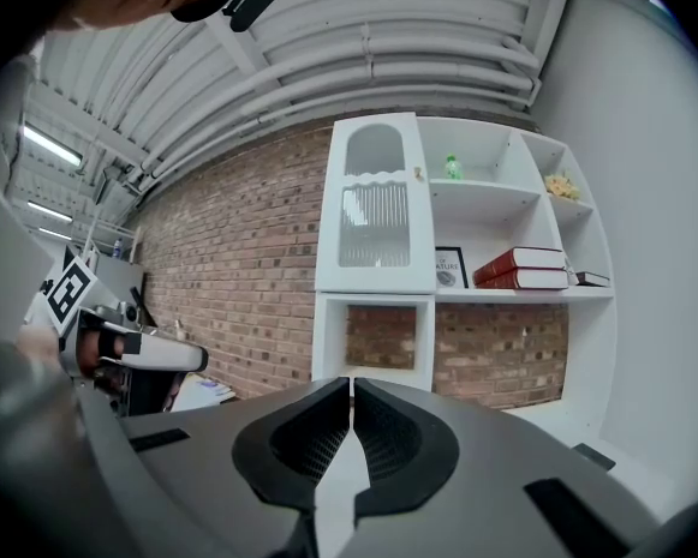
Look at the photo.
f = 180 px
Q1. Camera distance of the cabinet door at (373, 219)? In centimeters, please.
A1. 46.6 centimeters

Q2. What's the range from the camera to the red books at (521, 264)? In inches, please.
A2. 13.0 inches

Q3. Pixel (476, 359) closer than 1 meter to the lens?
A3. yes

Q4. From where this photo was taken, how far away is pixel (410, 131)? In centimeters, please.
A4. 48.7 centimeters

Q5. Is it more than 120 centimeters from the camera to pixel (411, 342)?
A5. no

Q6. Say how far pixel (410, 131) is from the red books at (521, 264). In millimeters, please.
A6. 520 millimeters

